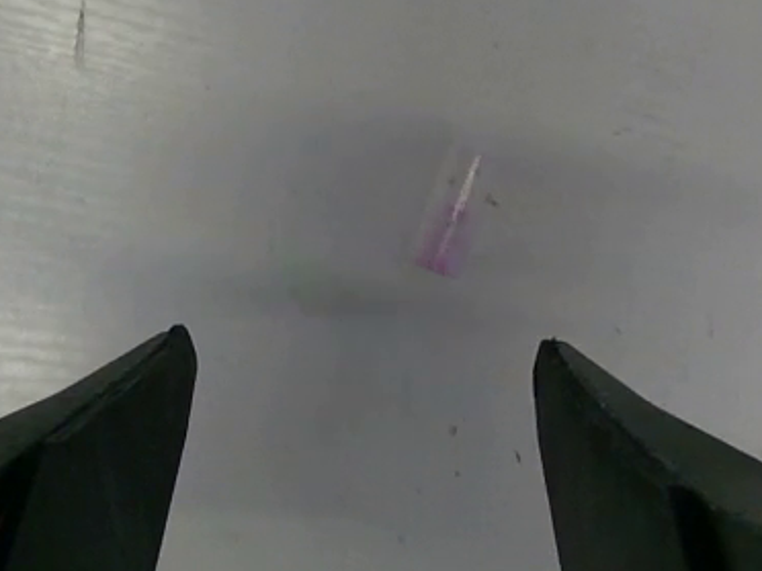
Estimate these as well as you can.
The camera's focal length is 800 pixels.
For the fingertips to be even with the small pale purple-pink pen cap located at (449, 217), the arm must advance 8.6 centimeters.
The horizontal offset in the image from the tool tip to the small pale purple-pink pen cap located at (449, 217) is 2.2 centimeters right.
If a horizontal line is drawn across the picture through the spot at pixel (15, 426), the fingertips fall above it.
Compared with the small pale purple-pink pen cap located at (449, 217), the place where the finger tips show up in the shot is lower.
